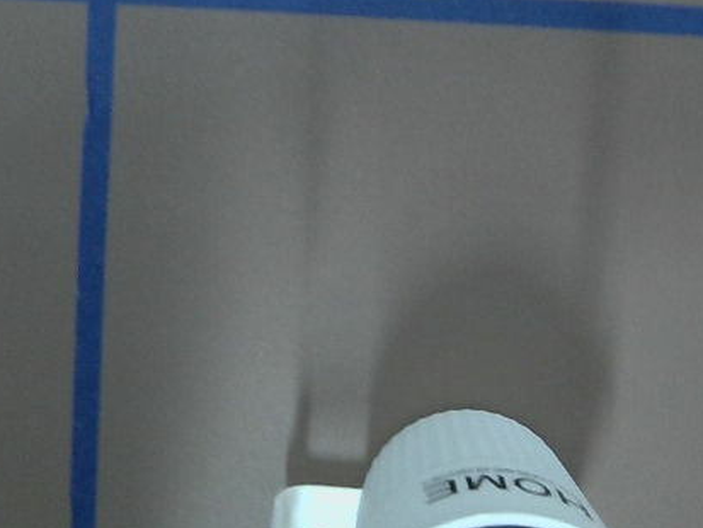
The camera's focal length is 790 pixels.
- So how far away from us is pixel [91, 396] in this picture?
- 0.291 m
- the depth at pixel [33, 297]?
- 0.288 m
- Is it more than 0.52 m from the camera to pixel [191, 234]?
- no
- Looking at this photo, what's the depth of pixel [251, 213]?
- 0.282 m
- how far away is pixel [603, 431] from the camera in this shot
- 0.284 m
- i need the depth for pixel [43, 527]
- 0.297 m
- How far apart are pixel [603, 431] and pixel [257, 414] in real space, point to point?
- 0.126 m
